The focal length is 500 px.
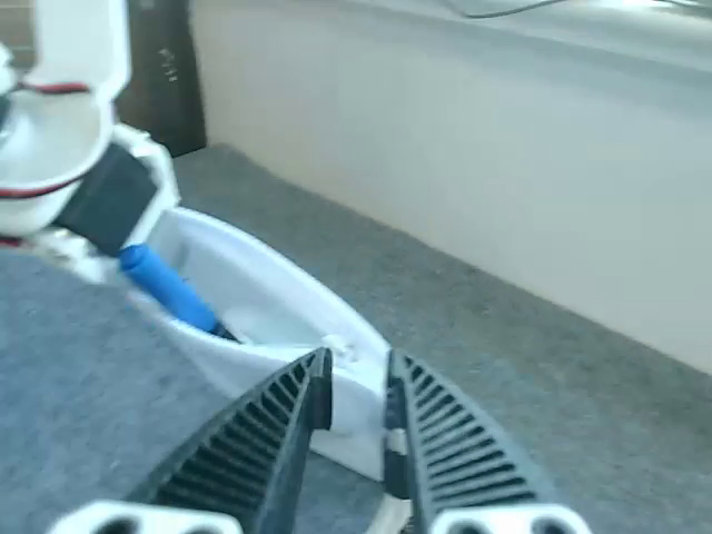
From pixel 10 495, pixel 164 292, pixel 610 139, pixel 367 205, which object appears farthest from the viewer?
pixel 367 205

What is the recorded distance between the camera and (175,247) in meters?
0.23

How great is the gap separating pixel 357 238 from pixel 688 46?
346 millimetres

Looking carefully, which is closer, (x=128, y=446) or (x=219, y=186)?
(x=128, y=446)

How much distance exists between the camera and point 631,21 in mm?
340

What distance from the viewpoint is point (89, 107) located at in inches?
5.86

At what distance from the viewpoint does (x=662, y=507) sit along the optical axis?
32.9 centimetres

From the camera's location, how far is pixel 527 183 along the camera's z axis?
0.46m

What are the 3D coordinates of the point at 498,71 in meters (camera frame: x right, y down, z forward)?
(0.111, -0.168, 0.432)

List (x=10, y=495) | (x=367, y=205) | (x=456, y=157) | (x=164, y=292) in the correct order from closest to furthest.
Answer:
1. (x=164, y=292)
2. (x=10, y=495)
3. (x=456, y=157)
4. (x=367, y=205)

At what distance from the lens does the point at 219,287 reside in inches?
9.44

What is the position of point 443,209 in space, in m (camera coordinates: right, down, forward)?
(0.080, -0.062, 0.538)

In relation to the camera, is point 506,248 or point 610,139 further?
point 506,248

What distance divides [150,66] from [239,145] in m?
0.14

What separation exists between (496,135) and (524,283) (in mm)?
153

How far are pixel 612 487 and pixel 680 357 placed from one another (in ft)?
0.56

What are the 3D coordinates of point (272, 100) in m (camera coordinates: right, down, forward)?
(-0.121, -0.207, 0.625)

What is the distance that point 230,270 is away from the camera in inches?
9.22

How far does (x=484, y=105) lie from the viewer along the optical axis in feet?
1.49

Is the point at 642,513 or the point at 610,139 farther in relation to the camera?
the point at 610,139

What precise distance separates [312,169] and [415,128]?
0.17m

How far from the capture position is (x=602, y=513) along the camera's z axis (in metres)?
0.32

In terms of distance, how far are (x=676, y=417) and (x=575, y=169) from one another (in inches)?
8.45
